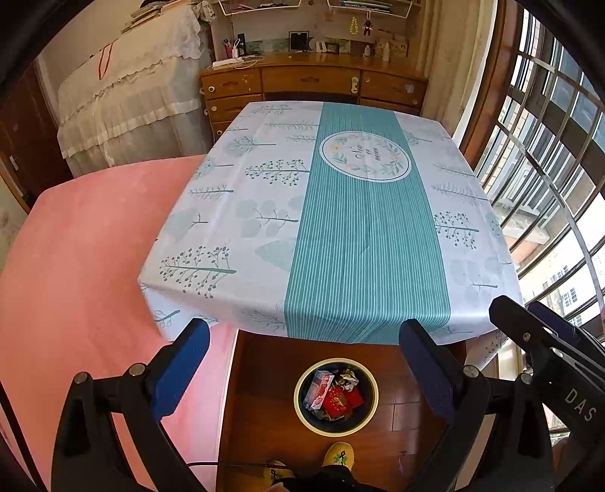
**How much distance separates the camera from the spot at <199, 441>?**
0.340 m

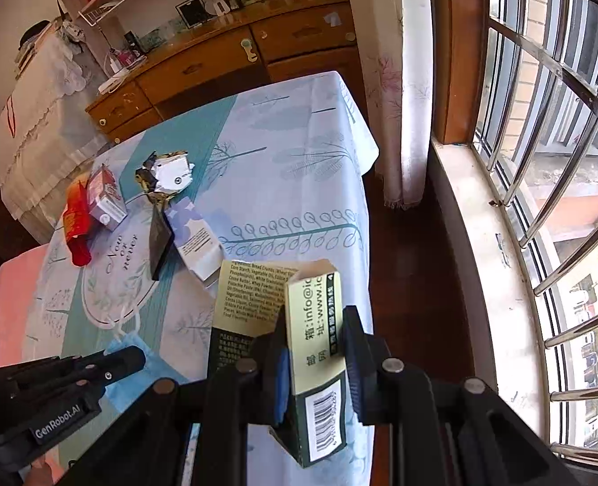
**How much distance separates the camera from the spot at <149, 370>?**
0.215 m

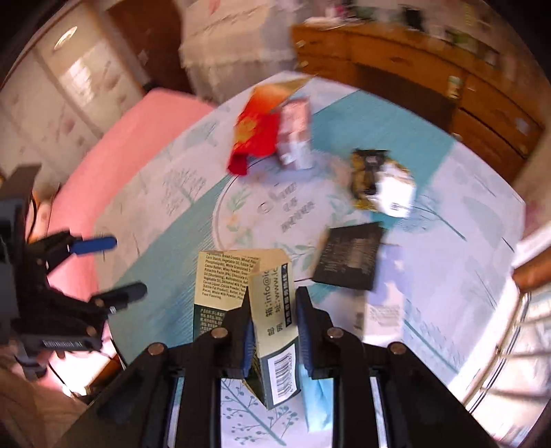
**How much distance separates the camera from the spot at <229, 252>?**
0.135 m

